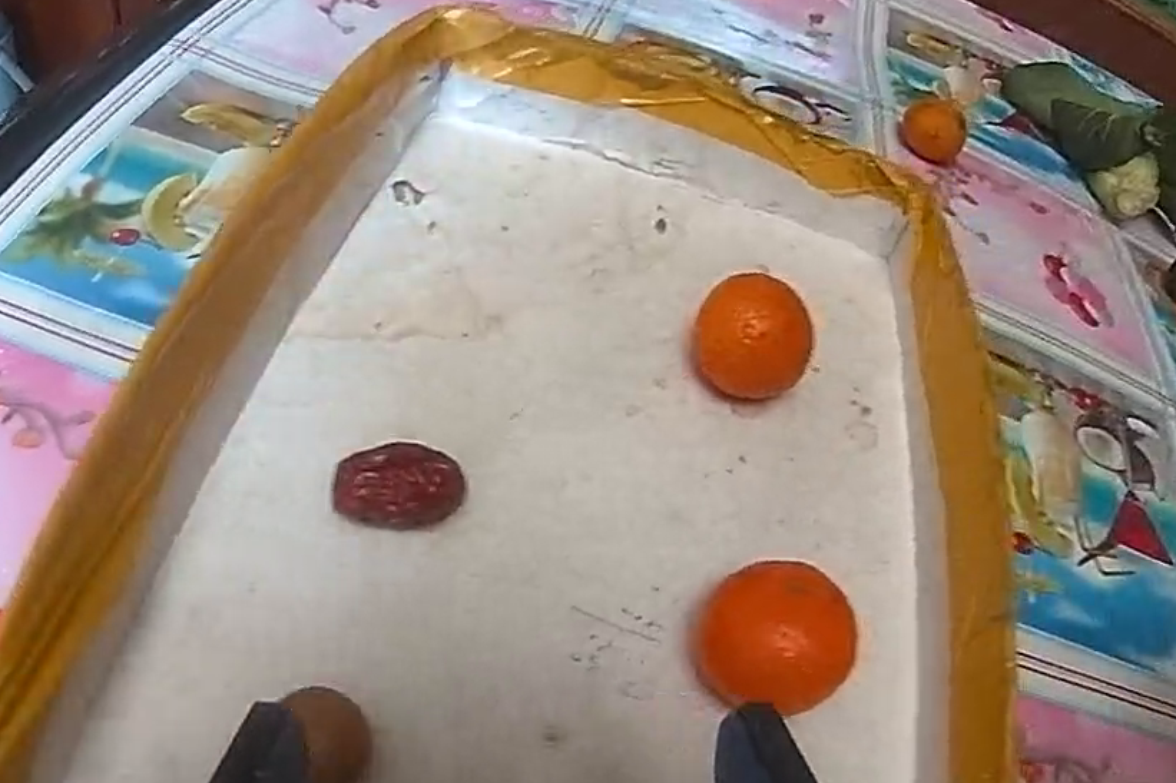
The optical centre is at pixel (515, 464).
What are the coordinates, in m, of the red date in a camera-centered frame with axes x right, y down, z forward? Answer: (-0.024, -0.001, 0.192)
